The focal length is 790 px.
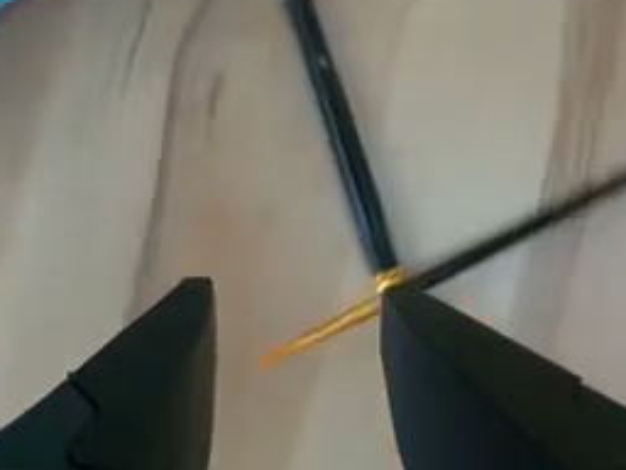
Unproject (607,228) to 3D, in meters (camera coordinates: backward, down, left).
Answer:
(-0.214, -0.002, -0.075)

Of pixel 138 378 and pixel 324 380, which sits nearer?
pixel 138 378

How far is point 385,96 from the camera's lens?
210 millimetres

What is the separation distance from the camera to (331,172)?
8.20 inches

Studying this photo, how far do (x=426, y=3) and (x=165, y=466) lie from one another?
0.551ft

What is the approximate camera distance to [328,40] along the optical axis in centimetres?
20.9

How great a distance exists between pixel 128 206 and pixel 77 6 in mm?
56

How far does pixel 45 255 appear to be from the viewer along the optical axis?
0.202 m

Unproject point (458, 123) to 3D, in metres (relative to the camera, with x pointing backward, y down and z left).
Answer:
(-0.211, -0.029, -0.037)

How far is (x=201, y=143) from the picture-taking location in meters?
0.206

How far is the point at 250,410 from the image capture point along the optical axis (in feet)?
0.677

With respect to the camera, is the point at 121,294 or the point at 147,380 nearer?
the point at 147,380

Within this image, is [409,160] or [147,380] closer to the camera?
[147,380]

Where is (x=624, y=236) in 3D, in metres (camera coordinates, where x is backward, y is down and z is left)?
(-0.214, 0.000, -0.079)

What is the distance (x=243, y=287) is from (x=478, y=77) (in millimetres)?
83

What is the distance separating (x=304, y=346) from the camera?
20.8 centimetres

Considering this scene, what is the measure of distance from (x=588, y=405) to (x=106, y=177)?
0.154m

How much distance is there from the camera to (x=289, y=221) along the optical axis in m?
0.208

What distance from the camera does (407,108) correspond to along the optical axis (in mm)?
210

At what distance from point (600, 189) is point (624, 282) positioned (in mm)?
25

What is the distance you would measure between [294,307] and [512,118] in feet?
0.247
